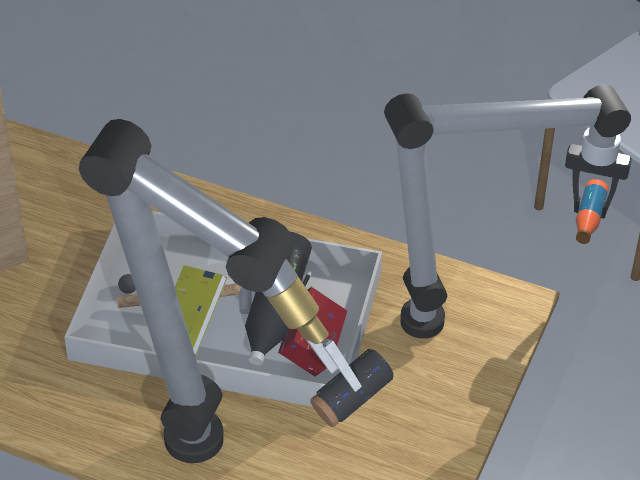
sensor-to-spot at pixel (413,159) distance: 3.37 m
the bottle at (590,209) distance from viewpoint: 3.67 m
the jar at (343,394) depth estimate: 3.21 m
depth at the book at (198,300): 3.68 m
